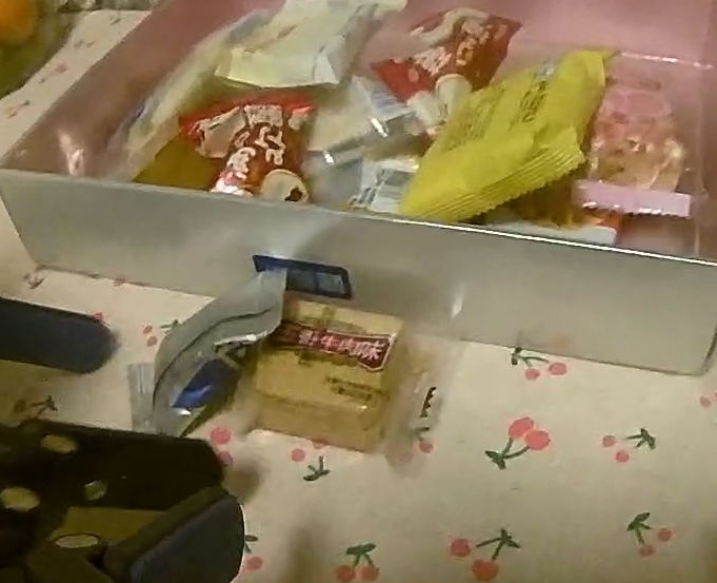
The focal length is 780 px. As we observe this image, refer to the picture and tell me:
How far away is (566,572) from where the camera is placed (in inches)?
7.05

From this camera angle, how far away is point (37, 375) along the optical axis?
0.25 meters

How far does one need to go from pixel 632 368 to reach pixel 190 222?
5.58 inches

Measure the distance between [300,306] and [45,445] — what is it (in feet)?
0.31

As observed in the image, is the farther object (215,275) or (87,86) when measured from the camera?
(87,86)

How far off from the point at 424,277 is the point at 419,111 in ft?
0.34

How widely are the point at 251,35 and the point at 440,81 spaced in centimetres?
9.3

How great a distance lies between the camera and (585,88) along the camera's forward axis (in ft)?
0.81

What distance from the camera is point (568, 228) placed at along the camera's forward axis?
9.72 inches

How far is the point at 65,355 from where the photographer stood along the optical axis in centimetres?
24.1

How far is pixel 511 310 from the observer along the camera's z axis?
0.22m

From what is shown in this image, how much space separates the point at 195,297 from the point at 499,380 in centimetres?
10.8

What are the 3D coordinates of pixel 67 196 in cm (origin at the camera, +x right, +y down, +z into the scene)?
(-10.0, -3.2, 25.4)

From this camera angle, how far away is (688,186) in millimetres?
243

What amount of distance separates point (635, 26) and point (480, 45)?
9.1 cm

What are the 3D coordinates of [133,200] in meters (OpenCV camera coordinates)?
(-0.073, -0.029, 0.244)

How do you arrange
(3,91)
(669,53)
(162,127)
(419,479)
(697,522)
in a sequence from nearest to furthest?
(697,522)
(419,479)
(162,127)
(669,53)
(3,91)

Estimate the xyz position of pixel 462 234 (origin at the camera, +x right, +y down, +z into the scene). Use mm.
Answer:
(27, -15, 207)

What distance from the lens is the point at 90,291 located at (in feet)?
0.91

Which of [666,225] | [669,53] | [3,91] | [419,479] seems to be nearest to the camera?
[419,479]

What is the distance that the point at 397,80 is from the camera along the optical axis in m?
0.31

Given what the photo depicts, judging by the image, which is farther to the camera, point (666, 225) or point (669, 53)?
point (669, 53)

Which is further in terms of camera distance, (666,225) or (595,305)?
(666,225)
